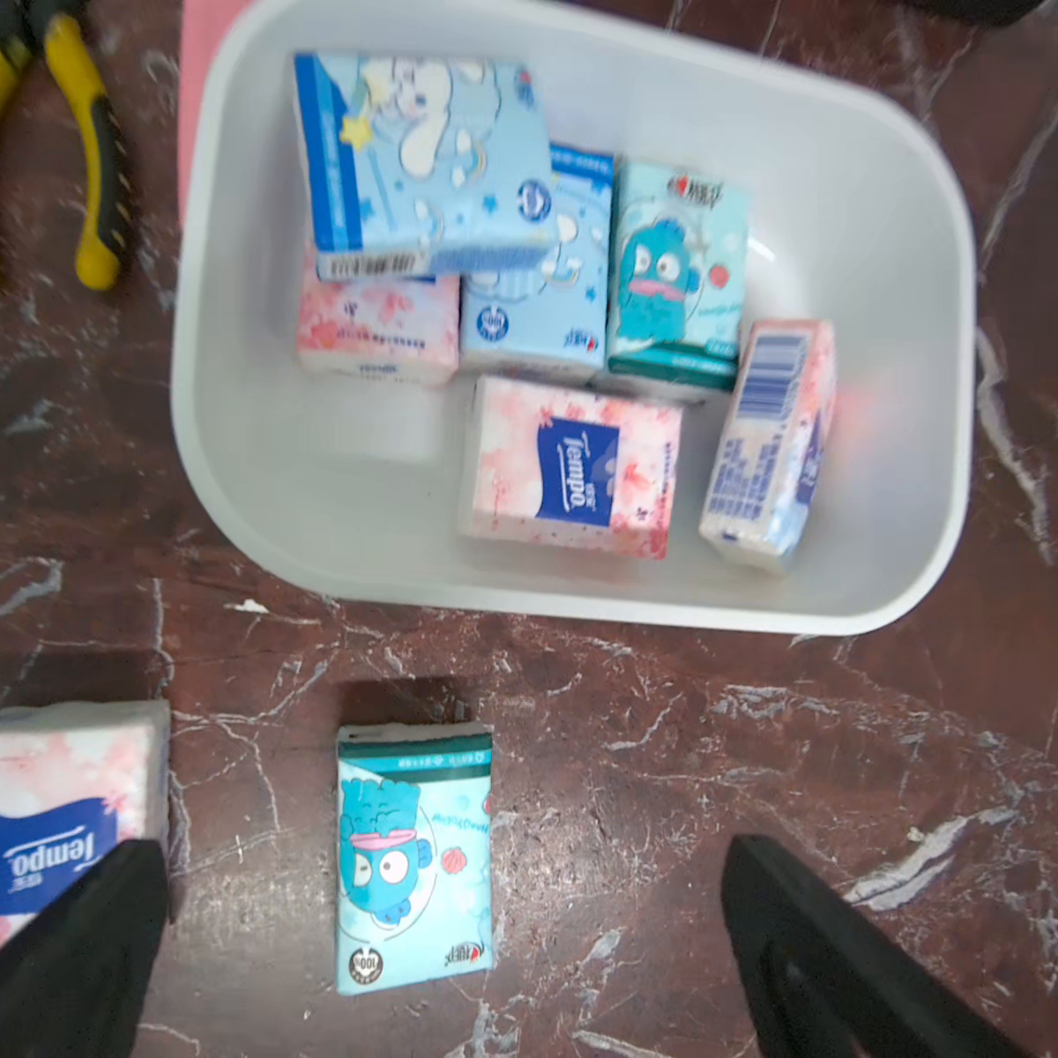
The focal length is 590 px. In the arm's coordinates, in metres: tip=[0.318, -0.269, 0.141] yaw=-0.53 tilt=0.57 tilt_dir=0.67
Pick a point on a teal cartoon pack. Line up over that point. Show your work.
Teal cartoon pack: at (412, 773)
Where the gripper would land: (365, 692)
Gap right in the image ≈ 0.013 m
Gap up in the image ≈ -0.020 m
Image right, in the arm's axes = (cos(yaw), sin(yaw)) = (cos(-0.53), sin(-0.53)) = (0.863, -0.506)
Image up, in the arm's axes = (-sin(yaw), cos(yaw)) = (0.506, 0.863)
Move = gap right * image right + gap up * image up = 0.013 * (0.863, -0.506) + (-0.020) * (0.506, 0.863) = (0.001, -0.024) m
New position = tip + move = (0.318, -0.269) + (0.001, -0.024) = (0.319, -0.293) m
Length of the move = sqrt(0.001^2 + (-0.024)^2) = 0.024 m
Already lined up (within 0.02 m)? 0.024 >= 0.02, so no
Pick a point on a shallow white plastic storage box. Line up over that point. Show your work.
Shallow white plastic storage box: at (324, 465)
Where the gripper would land: (365, 692)
Gap right in the image ≈ -0.015 m
Gap up in the image ≈ 0.078 m
Image right, in the arm's axes = (cos(yaw), sin(yaw)) = (cos(-0.53), sin(-0.53)) = (0.863, -0.506)
Image up, in the arm's axes = (-sin(yaw), cos(yaw)) = (0.506, 0.863)
Move = gap right * image right + gap up * image up = -0.015 * (0.863, -0.506) + 0.078 * (0.506, 0.863) = (0.027, 0.075) m
New position = tip + move = (0.318, -0.269) + (0.027, 0.075) = (0.345, -0.194) m
Length of the move = sqrt(0.027^2 + 0.075^2) = 0.080 m
Already lined up (within 0.02 m)? 0.080 >= 0.02, so no
